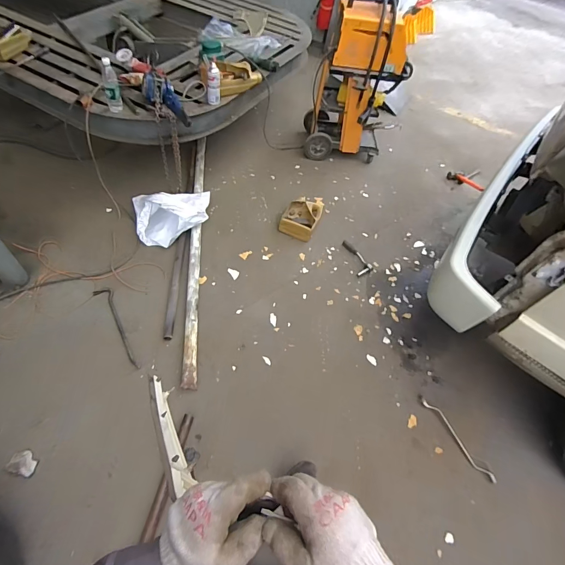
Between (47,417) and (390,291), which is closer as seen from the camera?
(47,417)

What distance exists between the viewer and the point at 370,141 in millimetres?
2658

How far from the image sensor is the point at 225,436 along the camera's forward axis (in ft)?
4.610

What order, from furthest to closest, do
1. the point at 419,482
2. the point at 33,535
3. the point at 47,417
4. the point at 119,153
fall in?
the point at 119,153
the point at 419,482
the point at 47,417
the point at 33,535

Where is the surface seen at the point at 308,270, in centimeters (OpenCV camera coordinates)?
(13.0, -6.3, 194.6)

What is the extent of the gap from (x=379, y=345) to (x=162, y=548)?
5.066ft

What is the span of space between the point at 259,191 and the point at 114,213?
91.7 cm

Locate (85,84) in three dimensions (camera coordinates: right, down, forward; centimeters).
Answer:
(-104.5, -104.2, 175.5)

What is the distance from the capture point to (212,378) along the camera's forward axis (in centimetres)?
148.4

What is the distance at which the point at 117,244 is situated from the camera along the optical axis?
1.793 metres

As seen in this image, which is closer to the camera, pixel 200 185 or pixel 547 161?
pixel 547 161

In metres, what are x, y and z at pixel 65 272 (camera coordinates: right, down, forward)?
(-1.133, -0.053, 1.675)

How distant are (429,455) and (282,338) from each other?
30.73 inches

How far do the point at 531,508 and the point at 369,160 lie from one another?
2157 mm

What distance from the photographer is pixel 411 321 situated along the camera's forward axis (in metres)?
1.854

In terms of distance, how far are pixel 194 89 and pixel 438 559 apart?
2.458 m

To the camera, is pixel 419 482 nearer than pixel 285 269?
Yes

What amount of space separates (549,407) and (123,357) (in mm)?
1813

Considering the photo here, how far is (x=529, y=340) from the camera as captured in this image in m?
1.218

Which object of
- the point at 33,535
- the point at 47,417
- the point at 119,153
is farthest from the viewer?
the point at 119,153

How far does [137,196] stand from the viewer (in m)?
1.995

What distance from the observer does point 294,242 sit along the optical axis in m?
2.065

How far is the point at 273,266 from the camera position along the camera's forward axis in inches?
76.29
